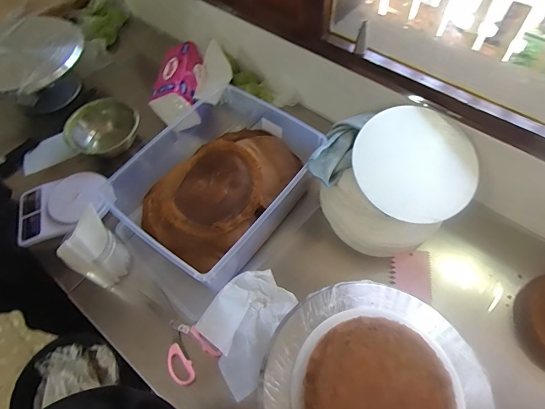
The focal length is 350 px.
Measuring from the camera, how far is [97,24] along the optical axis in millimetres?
1105

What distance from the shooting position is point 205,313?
634mm

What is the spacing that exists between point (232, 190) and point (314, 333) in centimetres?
28.7

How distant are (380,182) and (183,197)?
0.36 metres

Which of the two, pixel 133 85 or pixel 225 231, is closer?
pixel 225 231

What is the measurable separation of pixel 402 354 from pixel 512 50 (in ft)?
5.17

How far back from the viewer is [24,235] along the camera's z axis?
72.7cm

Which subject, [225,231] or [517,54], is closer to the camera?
[225,231]

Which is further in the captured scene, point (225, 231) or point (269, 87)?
point (269, 87)

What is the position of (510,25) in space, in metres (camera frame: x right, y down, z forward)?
(0.964, -0.725, 1.424)

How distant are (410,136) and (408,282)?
268mm

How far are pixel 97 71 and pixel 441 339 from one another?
109.6 centimetres

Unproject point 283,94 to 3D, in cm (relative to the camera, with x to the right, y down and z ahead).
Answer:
(2.6, -26.9, 85.8)

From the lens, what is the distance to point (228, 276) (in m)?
0.67

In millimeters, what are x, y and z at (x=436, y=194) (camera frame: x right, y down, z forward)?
(278, -18, 598)

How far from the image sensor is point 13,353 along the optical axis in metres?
1.36

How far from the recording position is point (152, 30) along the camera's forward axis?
1.10m

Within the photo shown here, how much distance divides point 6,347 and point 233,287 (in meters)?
1.25

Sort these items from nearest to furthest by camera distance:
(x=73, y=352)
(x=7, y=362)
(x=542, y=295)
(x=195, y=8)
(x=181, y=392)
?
1. (x=542, y=295)
2. (x=181, y=392)
3. (x=195, y=8)
4. (x=73, y=352)
5. (x=7, y=362)

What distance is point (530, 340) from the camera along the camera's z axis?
0.62m

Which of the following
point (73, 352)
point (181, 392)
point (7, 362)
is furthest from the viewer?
point (7, 362)

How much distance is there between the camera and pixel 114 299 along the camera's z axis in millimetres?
721

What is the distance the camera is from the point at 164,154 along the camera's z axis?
0.84 metres
